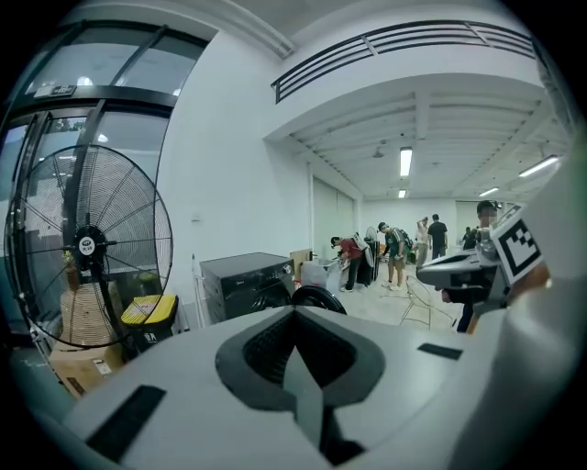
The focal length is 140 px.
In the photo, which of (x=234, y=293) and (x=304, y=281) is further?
(x=304, y=281)

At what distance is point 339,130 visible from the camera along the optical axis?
1.869m

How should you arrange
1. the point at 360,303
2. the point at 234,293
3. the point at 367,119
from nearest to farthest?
1. the point at 234,293
2. the point at 367,119
3. the point at 360,303

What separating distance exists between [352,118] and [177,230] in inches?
101.68

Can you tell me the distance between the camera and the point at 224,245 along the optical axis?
1.386 m

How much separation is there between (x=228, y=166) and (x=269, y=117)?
101.6cm

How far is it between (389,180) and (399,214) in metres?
1.693

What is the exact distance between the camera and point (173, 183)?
0.973 metres

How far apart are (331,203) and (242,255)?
10.673 ft

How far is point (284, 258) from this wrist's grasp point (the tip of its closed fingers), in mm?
993

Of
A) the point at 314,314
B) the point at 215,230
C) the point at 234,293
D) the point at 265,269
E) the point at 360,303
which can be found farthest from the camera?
the point at 360,303

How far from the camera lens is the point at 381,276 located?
3.600 meters

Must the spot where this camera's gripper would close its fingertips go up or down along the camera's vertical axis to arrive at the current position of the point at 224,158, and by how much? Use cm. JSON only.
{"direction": "up", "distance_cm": 92.7}

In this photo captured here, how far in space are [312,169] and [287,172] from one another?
838 mm

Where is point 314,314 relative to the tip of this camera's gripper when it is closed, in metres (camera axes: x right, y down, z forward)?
(0.008, 0.001, -0.020)

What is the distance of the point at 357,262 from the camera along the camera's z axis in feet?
9.545

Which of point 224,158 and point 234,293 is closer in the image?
point 234,293

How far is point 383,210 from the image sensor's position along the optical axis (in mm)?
5013

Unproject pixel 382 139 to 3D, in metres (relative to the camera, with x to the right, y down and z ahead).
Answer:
(1.621, -1.737, 1.913)

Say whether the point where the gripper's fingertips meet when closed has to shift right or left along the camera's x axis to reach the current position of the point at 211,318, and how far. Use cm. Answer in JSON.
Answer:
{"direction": "left", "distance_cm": 70.1}

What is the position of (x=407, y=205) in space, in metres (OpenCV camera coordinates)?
(4.511, -1.251, 4.425)

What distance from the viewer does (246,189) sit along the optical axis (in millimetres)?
1576

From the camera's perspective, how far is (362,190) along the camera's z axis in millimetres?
5115

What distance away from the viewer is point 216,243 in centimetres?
132.3

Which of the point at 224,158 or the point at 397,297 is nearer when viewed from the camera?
the point at 224,158

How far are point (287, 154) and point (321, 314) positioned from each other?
2.512 metres

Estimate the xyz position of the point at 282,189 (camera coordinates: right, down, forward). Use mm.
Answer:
(-155, -732, 2061)
